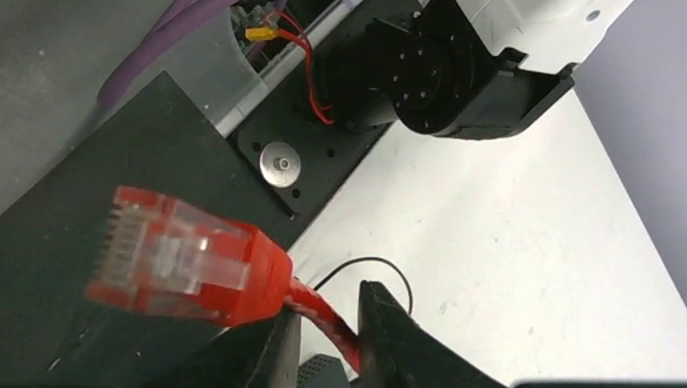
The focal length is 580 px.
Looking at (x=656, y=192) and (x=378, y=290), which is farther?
(x=656, y=192)

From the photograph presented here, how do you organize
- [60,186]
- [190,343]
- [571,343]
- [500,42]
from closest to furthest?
[500,42] → [60,186] → [190,343] → [571,343]

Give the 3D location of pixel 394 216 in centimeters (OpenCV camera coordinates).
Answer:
(3.8, 1.7, 43.9)

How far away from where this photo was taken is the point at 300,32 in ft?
1.27

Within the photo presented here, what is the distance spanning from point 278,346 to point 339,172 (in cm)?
30.2

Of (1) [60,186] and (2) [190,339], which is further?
(2) [190,339]

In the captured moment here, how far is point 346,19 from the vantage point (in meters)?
0.41

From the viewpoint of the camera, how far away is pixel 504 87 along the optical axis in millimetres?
290

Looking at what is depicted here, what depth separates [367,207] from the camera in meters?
0.42

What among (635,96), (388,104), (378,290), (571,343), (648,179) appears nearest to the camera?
(378,290)

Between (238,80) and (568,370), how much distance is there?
1.398 feet

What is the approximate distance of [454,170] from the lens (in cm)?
48.2

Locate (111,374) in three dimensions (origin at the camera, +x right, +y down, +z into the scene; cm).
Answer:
(-12.5, 9.7, 30.6)

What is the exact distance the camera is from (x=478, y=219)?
496 millimetres

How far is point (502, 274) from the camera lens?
1.672ft

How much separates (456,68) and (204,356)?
23.5 centimetres

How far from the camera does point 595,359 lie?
0.59m

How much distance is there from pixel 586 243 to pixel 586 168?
7.8cm

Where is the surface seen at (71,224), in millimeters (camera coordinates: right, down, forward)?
(-141, 16, 298)

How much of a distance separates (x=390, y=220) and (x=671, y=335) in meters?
0.47

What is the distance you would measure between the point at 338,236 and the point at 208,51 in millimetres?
149

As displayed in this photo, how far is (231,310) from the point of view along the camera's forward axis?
10.5 cm

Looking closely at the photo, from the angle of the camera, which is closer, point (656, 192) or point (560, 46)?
point (560, 46)
